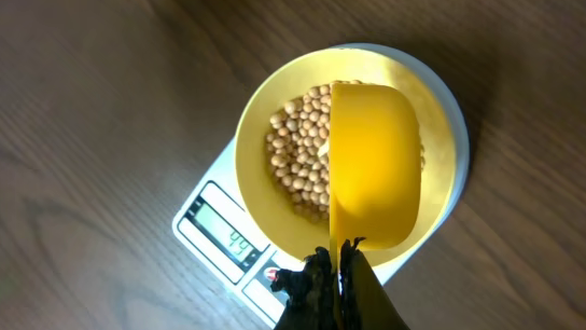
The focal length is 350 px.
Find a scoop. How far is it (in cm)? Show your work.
Position in the image: (375, 173)
Edges: (374, 85), (375, 249)
Span in the image = √((375 - 374)² + (249 - 85)²) = 164 px
Real span ≈ 5.6 cm
Depth = focal length × real span / span in the image = 350 × 5.6 / 164 = 12.0 cm
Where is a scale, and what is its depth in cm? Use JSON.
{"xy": [217, 231], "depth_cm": 27.1}
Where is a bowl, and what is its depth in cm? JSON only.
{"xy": [330, 65], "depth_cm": 19.6}
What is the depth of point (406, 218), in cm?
11.5
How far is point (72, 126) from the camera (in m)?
0.310
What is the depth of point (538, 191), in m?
0.246
